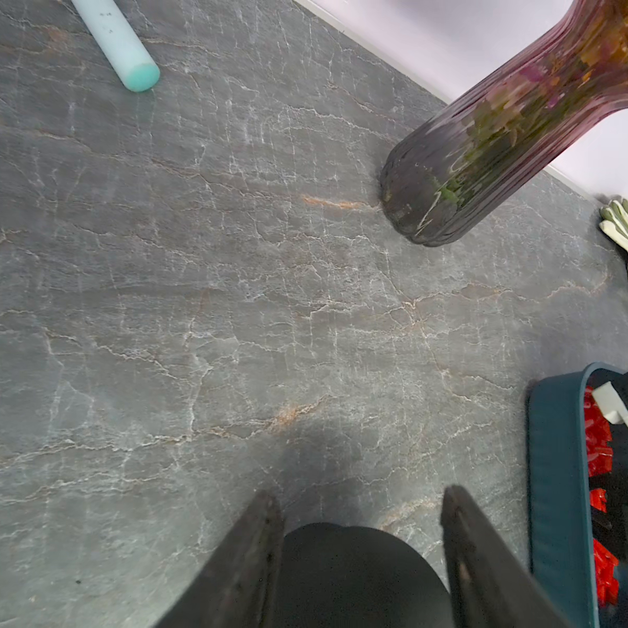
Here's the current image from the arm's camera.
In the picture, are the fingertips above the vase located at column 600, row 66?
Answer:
No
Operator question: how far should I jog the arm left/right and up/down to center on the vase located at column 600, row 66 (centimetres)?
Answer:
Right: 13.5 centimetres, up: 11.2 centimetres
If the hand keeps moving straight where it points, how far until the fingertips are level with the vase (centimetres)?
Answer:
16.7 centimetres
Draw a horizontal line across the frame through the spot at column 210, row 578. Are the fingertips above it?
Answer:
Yes
